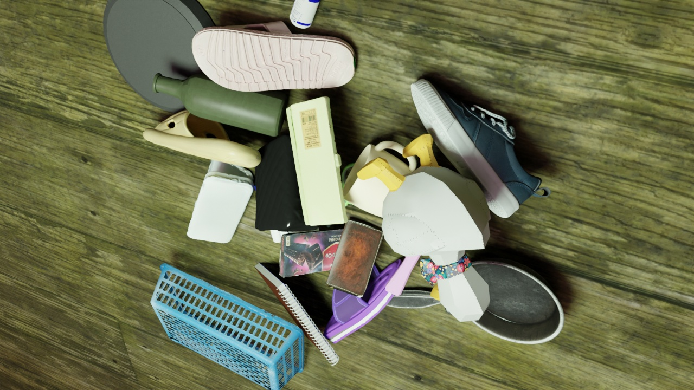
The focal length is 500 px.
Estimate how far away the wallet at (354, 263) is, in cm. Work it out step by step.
Edges: (365, 224), (343, 291)
True span across the line of sight: about 12.5 cm
Span in the image = sqrt((365 - 343)^2 + (291 - 224)^2) = 71 px
Depth = focal length * true span / span in the image = 500 * 12.5 / 71 = 88.0 cm
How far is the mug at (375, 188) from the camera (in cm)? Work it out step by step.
Edges: (400, 144), (356, 207)
True span across the line of sight: about 12.0 cm
Span in the image = sqrt((400 - 356)^2 + (207 - 144)^2) = 77 px
Depth = focal length * true span / span in the image = 500 * 12.0 / 77 = 77.9 cm
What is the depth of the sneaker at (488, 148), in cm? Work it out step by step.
Edges: (419, 79), (522, 203)
True span across the line of sight: about 22.3 cm
Span in the image = sqrt((522 - 419)^2 + (203 - 79)^2) = 161 px
Depth = focal length * true span / span in the image = 500 * 22.3 / 161 = 69.3 cm
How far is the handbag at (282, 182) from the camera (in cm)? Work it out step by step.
Edges: (278, 136), (307, 231)
True span across the line of sight: about 16.9 cm
Span in the image = sqrt((307 - 278)^2 + (231 - 136)^2) = 99 px
Depth = focal length * true span / span in the image = 500 * 16.9 / 99 = 85.4 cm
